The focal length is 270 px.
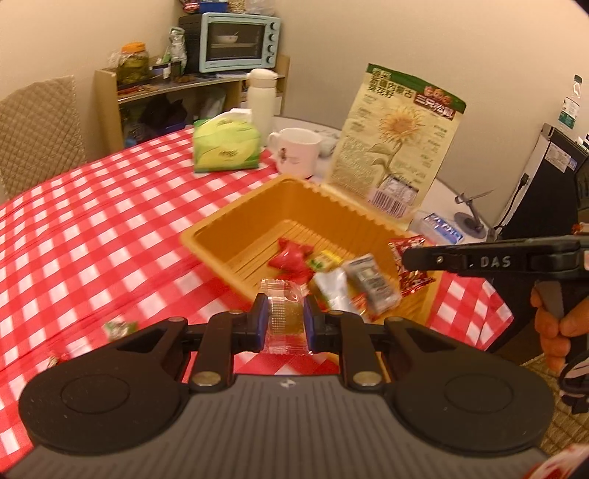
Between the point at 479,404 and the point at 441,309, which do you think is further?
the point at 441,309

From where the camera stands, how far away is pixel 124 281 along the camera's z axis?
0.311 metres

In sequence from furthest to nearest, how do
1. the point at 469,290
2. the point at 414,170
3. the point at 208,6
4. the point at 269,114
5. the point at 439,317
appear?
the point at 208,6, the point at 269,114, the point at 414,170, the point at 469,290, the point at 439,317

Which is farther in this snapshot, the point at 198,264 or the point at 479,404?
the point at 198,264

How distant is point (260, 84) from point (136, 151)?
339 millimetres

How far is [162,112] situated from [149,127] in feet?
0.334

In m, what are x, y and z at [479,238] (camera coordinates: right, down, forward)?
(0.416, 0.011, 0.490)

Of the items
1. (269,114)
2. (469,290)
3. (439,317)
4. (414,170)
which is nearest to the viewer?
(439,317)

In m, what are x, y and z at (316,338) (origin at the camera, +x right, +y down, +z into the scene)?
(0.011, 0.039, 0.095)

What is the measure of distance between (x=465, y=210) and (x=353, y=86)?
0.816 m

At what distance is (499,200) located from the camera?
845 mm

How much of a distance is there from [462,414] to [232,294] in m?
0.306

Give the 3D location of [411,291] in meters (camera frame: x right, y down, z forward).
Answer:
(0.108, 0.050, 0.219)

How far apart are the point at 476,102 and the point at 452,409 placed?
1.110 m

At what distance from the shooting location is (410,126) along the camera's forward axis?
41.6cm

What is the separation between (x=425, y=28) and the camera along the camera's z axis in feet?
2.432

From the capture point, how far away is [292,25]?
1.115 metres

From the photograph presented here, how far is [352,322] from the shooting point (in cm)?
9.4

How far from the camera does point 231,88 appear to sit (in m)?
1.170

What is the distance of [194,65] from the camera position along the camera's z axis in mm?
1048

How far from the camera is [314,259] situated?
36.6 cm

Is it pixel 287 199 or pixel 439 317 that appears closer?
pixel 439 317

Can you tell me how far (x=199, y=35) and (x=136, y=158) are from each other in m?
0.795
